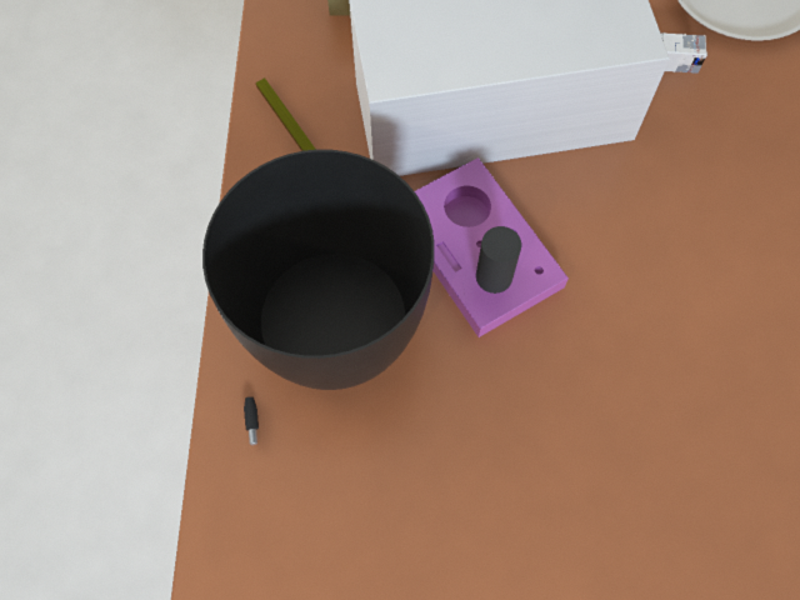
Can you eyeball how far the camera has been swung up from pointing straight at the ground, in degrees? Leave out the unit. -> 23
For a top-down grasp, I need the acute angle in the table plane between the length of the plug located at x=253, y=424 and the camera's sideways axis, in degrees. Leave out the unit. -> 81
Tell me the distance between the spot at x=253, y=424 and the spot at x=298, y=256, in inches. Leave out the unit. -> 5.1
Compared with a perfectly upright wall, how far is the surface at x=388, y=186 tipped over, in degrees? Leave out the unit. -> 2
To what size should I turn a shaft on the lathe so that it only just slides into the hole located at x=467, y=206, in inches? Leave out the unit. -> 1.4
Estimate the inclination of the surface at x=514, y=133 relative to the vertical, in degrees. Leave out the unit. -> 0
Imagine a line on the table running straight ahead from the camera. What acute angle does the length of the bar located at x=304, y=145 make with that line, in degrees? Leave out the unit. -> 32
